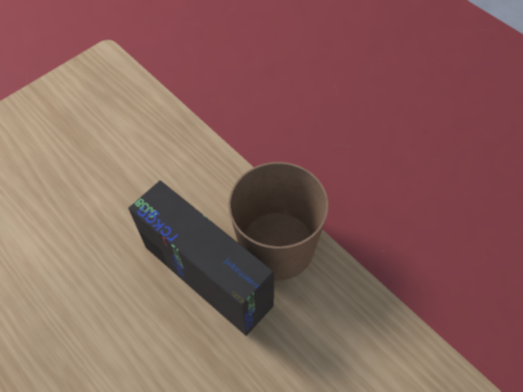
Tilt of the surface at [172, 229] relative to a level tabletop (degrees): 0
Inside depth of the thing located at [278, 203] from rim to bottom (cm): 6.7
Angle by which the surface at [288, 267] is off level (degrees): 86
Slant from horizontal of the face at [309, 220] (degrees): 86
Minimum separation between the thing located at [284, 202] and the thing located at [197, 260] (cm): 0.6
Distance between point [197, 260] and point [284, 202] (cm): 10.8
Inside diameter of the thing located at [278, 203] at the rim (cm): 6.9
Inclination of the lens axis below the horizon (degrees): 59
